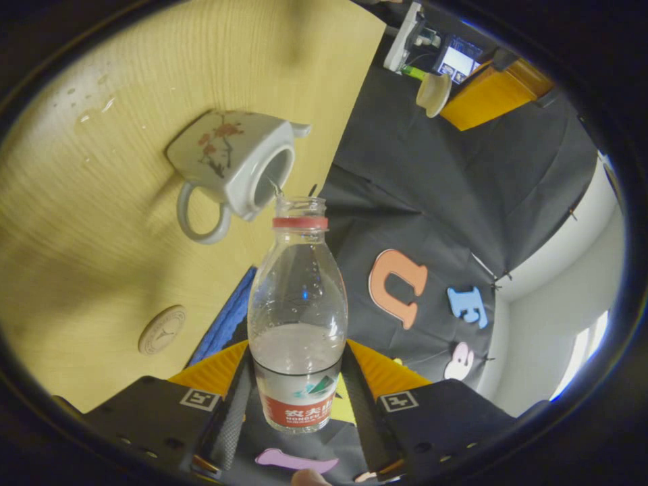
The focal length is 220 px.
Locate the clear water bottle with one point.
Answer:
(298, 317)

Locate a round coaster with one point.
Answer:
(162, 330)

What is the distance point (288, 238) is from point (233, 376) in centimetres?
8.5

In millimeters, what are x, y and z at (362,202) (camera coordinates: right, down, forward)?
(178, -209, 975)

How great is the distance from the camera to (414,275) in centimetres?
91.2

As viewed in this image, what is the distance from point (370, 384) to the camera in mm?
78

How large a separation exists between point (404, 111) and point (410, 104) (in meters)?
0.075

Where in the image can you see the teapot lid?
[433,94]

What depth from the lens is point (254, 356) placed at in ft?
0.336

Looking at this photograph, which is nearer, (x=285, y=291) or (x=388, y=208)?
(x=285, y=291)

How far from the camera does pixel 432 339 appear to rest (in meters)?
0.793

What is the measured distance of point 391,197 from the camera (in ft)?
3.524

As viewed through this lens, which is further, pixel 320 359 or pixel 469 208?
pixel 469 208

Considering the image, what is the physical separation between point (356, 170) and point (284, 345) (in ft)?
3.431

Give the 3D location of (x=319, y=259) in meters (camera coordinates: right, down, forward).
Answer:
(-0.002, 0.009, 0.109)

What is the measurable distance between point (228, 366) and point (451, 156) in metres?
1.104

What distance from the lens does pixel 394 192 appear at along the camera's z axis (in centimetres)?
103.2

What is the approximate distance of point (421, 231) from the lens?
1068 mm

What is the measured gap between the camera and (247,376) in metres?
0.094

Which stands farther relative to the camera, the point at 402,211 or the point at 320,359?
the point at 402,211
